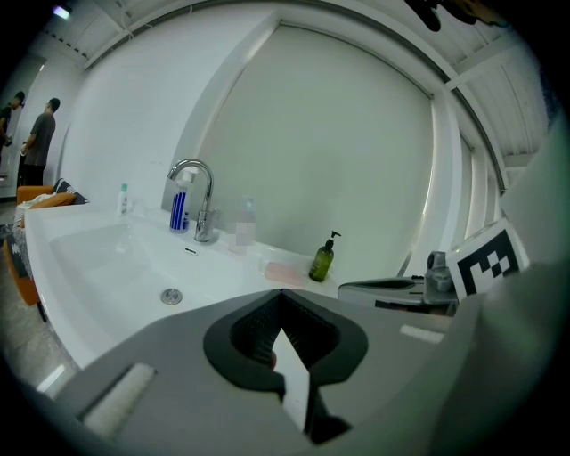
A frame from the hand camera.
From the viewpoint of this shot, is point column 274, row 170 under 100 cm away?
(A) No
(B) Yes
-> (B) Yes
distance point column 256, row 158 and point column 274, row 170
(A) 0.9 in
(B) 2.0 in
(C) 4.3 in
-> (C) 4.3 in
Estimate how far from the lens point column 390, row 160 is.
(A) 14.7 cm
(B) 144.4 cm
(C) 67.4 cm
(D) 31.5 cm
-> (C) 67.4 cm
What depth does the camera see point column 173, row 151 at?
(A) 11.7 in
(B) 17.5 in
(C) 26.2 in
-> (B) 17.5 in
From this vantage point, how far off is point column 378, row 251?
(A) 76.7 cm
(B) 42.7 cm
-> (A) 76.7 cm
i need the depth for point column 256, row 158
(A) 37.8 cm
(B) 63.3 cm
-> (B) 63.3 cm
